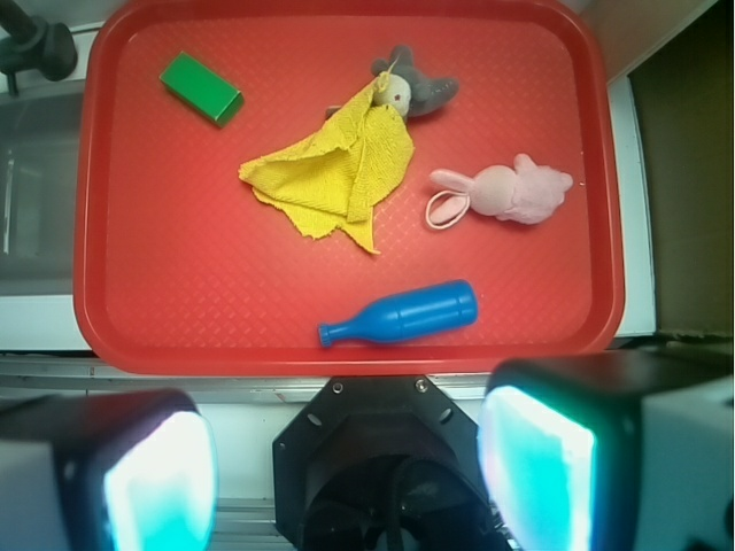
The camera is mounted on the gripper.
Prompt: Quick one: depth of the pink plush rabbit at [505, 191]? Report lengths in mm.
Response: 259

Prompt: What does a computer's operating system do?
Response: It manages the computer's hardware and lets other programs run.

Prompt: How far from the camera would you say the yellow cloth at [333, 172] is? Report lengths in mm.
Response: 266

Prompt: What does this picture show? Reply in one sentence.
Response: A red tray seen from above holds a few small objects, including soft toys, a cloth, a block and a bottle-shaped item, with parts of a robot gripper at the bottom edge.

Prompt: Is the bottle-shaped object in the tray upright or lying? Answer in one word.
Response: Lying

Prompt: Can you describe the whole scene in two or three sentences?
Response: A red tray with rounded corners holds a green block, a yellow cloth partly covering a grey plush toy, a pink plush toy and a blue bottle-shaped object. Two dark gripper parts with glowing bluish-white surfaces appear at the bottom of the view. Around the tray are white and grey surfaces and a brownish panel on the right.

